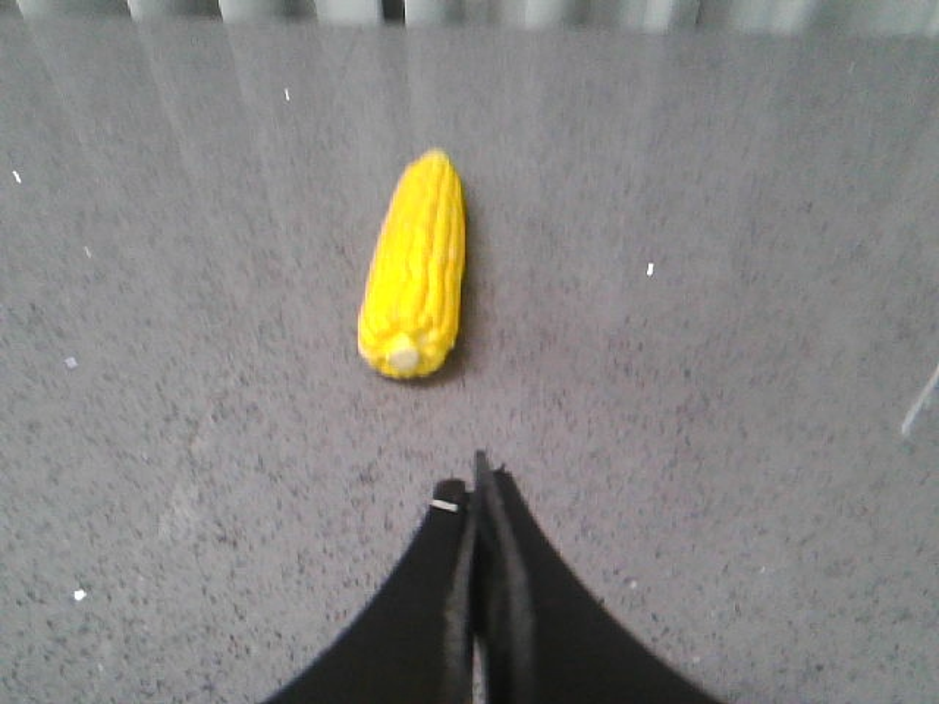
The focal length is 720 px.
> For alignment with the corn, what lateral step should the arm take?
left by 3.1 cm
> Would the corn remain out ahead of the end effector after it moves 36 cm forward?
no
